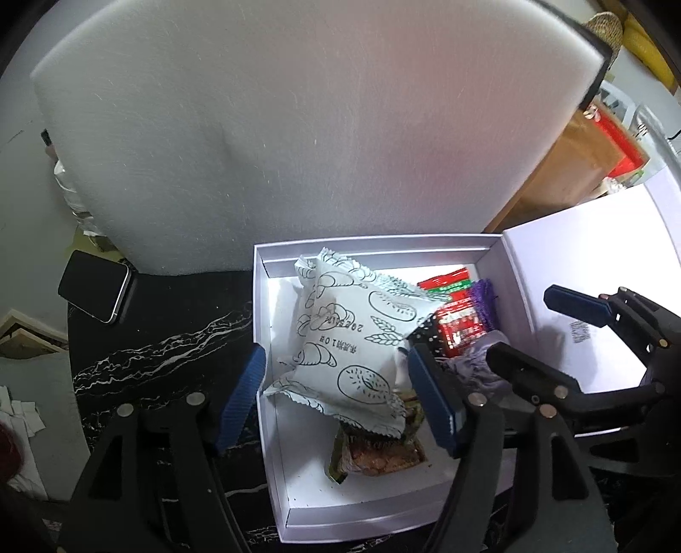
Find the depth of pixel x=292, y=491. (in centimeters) Its depth is about 15 centimeters.
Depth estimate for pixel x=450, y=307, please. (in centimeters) 22 centimeters, roughly.
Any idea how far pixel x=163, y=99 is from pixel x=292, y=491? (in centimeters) roughly 27 centimeters
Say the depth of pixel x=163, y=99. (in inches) I'd estimate 3 inches.
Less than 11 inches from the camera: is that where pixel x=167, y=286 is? Yep
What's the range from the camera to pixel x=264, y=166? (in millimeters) Somewhere near 129 millimeters.
